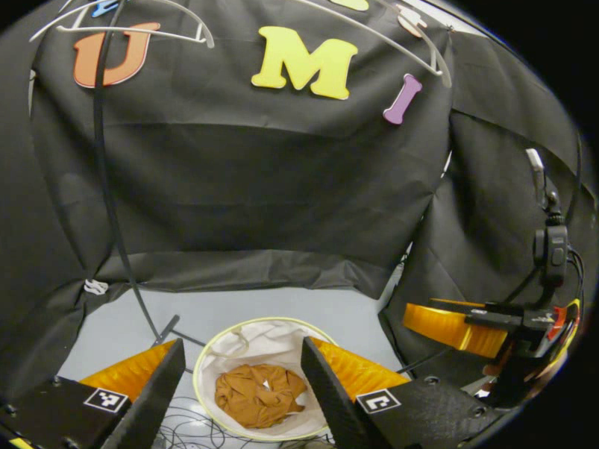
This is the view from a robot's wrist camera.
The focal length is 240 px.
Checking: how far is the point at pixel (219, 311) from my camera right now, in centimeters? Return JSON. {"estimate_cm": 110.0}
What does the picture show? A robot gripper's view of a round white container holding brown cloth, with black fabric hung behind it and colourful letters and clothes hangers above.
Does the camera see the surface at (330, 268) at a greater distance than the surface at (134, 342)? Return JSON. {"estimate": true}
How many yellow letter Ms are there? Just one
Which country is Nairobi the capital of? Kenya
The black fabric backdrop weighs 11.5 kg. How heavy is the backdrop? The backdrop weighs 11.5 kg.
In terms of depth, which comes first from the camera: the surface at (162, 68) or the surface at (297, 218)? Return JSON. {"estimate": "surface at (162, 68)"}
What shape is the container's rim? Round
